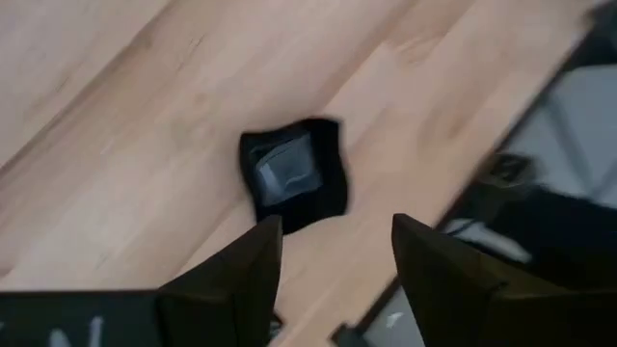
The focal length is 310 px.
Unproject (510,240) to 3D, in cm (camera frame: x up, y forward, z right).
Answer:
(-7.3, 35.2, 22.7)

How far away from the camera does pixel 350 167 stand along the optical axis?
306 mm

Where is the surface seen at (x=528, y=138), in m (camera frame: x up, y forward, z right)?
(0.049, 0.402, 0.283)

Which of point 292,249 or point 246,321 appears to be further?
point 292,249

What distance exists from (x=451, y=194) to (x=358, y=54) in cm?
20.0

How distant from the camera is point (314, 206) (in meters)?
0.26

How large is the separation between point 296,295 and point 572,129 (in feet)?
1.46

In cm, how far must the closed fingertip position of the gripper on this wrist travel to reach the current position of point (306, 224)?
15.1

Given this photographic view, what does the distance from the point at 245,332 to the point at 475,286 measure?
48mm

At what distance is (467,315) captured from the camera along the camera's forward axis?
2.53 inches

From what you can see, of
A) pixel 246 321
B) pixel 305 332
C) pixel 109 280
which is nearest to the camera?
pixel 246 321

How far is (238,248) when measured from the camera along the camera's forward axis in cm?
7.7

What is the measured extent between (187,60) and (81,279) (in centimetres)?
18.2

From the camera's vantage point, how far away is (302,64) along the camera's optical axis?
26.5 cm

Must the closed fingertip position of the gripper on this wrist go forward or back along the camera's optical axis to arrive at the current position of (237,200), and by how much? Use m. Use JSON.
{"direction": "forward", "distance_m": 0.158}

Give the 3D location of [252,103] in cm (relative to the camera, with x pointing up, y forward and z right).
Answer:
(6.0, 25.6, -4.8)

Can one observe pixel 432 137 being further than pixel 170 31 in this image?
Yes

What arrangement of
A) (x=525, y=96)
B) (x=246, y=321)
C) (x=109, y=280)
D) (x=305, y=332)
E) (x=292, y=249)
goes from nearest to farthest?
(x=246, y=321) < (x=109, y=280) < (x=292, y=249) < (x=305, y=332) < (x=525, y=96)

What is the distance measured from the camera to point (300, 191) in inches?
10.20

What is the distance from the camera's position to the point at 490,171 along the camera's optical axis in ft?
1.18

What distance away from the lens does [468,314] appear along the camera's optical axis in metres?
0.06

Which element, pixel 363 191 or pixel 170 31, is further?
pixel 363 191

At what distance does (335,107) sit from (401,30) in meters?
0.10

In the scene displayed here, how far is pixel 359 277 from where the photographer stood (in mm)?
339

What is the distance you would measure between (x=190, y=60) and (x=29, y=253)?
0.18m

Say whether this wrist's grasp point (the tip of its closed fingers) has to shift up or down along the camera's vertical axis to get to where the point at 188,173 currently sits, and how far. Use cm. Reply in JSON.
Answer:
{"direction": "up", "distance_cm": 2.1}

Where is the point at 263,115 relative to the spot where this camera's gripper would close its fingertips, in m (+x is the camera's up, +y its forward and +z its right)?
(0.070, 0.152, -0.050)
